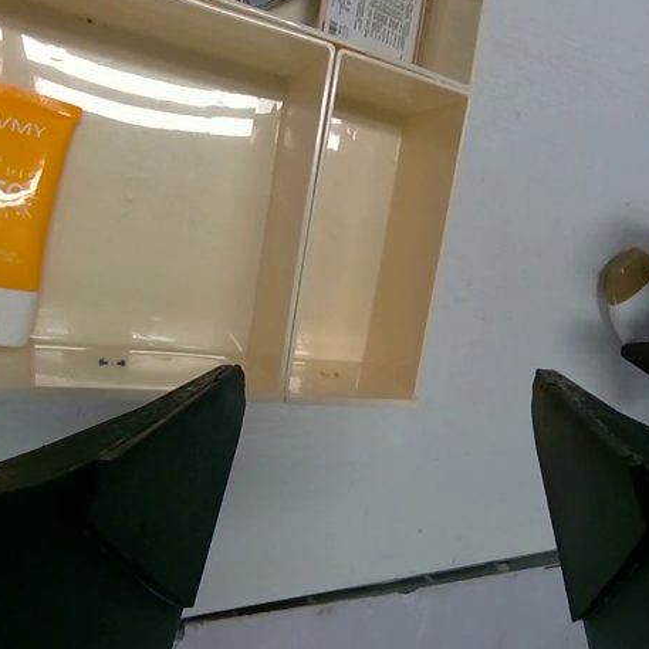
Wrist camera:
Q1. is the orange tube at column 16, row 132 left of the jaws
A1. yes

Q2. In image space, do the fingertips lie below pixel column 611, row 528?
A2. no

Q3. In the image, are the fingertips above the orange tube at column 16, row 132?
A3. no

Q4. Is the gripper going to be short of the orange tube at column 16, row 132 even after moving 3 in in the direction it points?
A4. yes

